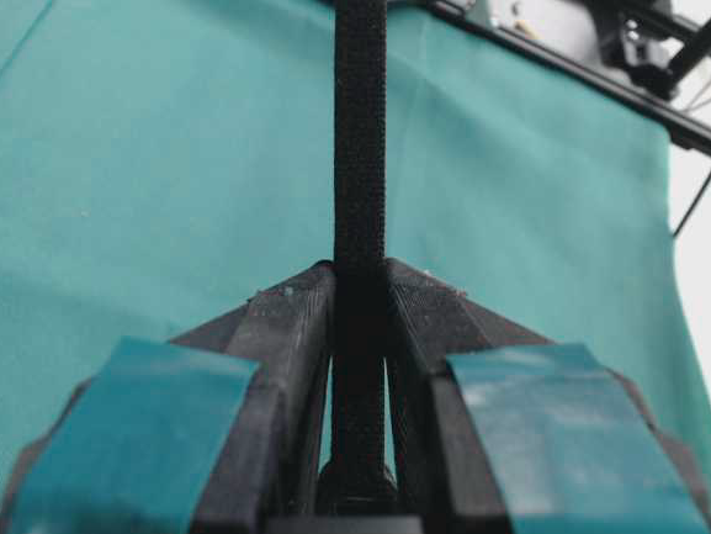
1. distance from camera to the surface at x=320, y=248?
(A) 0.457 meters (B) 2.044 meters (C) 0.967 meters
A
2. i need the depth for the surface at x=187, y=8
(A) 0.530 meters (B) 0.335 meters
A
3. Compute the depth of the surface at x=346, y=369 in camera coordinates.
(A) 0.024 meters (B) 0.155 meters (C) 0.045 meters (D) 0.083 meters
B
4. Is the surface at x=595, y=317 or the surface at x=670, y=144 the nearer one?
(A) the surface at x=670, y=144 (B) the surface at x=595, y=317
B
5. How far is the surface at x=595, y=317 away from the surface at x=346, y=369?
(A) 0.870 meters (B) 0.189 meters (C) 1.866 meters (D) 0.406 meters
D
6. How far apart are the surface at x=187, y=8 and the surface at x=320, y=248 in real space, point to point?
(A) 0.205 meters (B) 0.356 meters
A
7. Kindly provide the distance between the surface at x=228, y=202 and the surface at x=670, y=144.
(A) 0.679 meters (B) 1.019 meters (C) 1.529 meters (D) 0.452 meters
D
